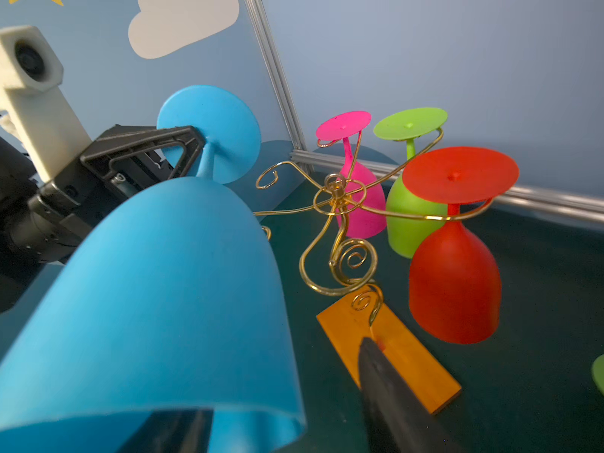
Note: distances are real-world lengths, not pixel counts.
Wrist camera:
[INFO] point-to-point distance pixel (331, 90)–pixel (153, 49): 0.46 m.
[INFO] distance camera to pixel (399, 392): 0.07 m.
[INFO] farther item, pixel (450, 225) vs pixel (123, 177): Pixel (450, 225).
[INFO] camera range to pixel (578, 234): 0.51 m.
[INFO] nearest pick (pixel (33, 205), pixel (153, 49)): Pixel (33, 205).
